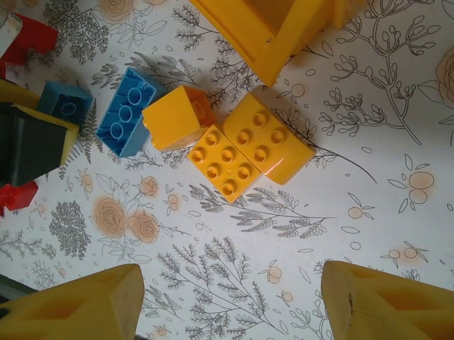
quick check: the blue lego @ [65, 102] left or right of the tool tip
left

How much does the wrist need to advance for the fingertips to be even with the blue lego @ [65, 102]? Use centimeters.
17.3

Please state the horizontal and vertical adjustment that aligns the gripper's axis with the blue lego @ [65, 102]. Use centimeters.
left: 14.2, up: 2.4

